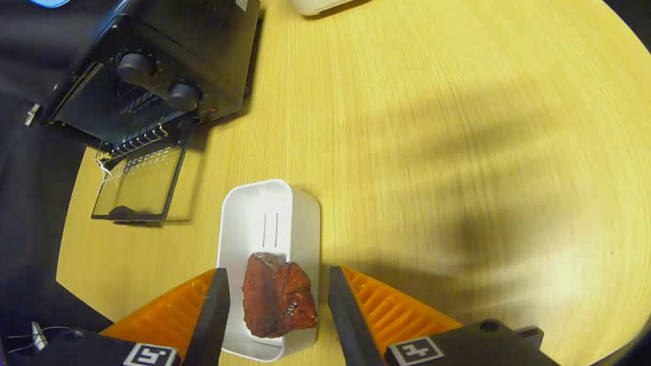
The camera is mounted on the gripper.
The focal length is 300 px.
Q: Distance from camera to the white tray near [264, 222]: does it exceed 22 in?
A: No
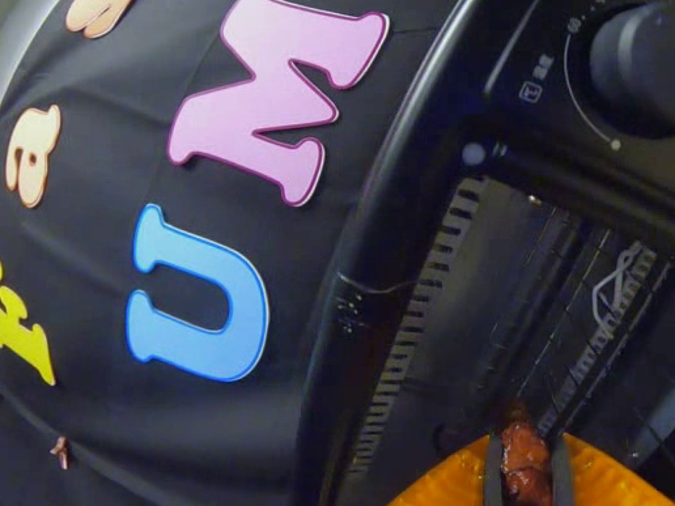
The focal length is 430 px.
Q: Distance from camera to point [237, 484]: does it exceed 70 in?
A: No
